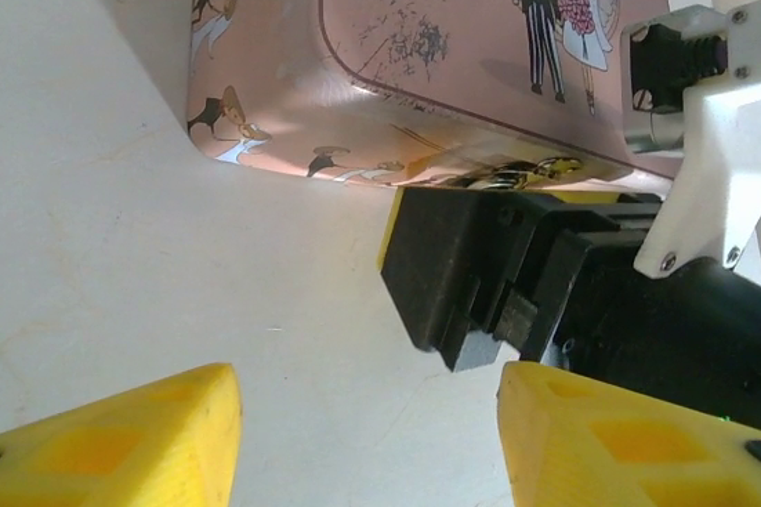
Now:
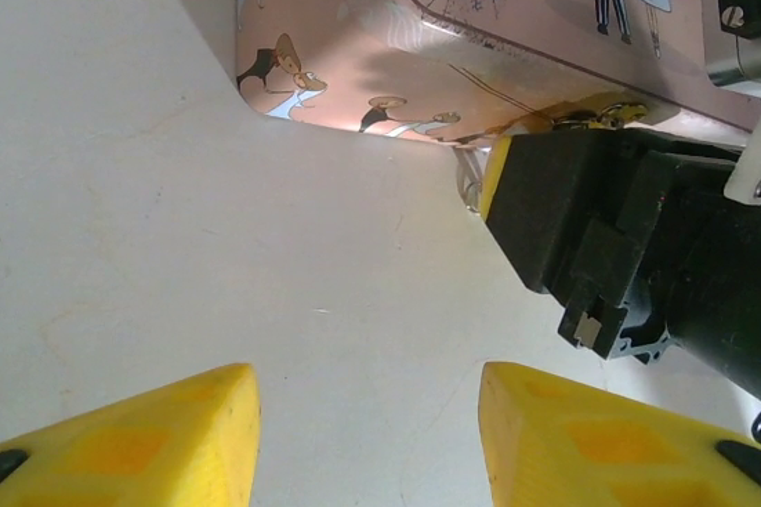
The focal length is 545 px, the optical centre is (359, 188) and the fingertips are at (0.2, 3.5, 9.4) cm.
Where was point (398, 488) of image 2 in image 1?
[347, 501]
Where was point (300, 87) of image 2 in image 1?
[245, 137]
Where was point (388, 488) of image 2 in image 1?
[338, 501]
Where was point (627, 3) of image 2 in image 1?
[563, 63]
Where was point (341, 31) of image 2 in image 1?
[280, 90]
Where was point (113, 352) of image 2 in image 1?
[69, 370]
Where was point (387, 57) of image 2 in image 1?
[324, 115]
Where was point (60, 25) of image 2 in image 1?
[21, 58]
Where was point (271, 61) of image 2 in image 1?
[218, 111]
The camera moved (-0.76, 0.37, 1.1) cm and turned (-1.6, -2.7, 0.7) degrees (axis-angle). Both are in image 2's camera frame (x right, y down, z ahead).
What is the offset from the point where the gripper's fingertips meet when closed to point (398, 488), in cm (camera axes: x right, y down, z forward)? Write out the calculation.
Match in image 1: (347, 501)
Lens distortion: small
Without the rotation = (347, 501) rotated by (1.6, 2.7, -0.7) degrees = (376, 481)
Parallax in x = 376 - 398 = -22 px
Pixels from centre = 376 - 359 = 17 px
Depth = (focal length * move right - pixels from centre * move ahead) / parallax = (545 * (-0.76) - 17 * 1.1) / (-22) = (-414.2 - 18.7) / (-22) = -432.9 / (-22) = 19.7 cm
Right of the camera = (x - centre x) * depth / focal length = (398 - 359) * 19.7 / 545 = 1.4 cm
Down from the camera = (y - centre y) * depth / focal length = (488 - 188) * 19.7 / 545 = 10.8 cm
Offset = (right, down, depth) - fingertips = (1.4, 10.8, 19.7) - (0.2, 3.5, 9.4) = (1.2, 7.3, 10.3) cm
Would closing now pinch that exact spot? no
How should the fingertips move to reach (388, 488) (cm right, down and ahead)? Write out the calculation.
Match in image 1: (338, 501)
Lens distortion: small
Without the rotation = (338, 501) rotated by (1.6, 2.7, -0.7) degrees = (367, 481)
Parallax in x = 367 - 388 = -21 px
Pixels from centre = 367 - 359 = 8 px
Depth = (focal length * move right - pixels from centre * move ahead) / parallax = (545 * (-0.76) - 8 * 1.1) / (-21) = (-414.2 - 8.8) / (-21) = -423 / (-21) = 20.1 cm
Right of the camera = (x - centre x) * depth / focal length = (388 - 359) * 20.1 / 545 = 1.1 cm
Down from the camera = (y - centre y) * depth / focal length = (488 - 188) * 20.1 / 545 = 11.1 cm
Offset = (right, down, depth) - fingertips = (1.1, 11.1, 20.1) - (0.2, 3.5, 9.4) = (0.9, 7.6, 10.7) cm
Would closing now pinch that exact spot? no
